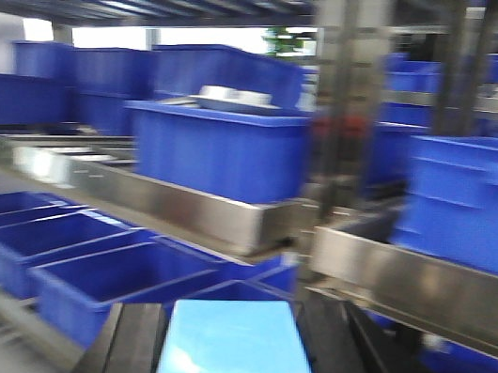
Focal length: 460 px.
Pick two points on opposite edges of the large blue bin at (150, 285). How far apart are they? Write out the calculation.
Real size ~ 61.1 cm
Opposite edges: (40, 312), (216, 270)
Size in the image = sqrt((216 - 40)**2 + (312 - 270)**2) = 181 px
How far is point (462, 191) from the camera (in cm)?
60.1
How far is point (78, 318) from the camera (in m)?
1.411
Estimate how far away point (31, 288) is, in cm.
166.4
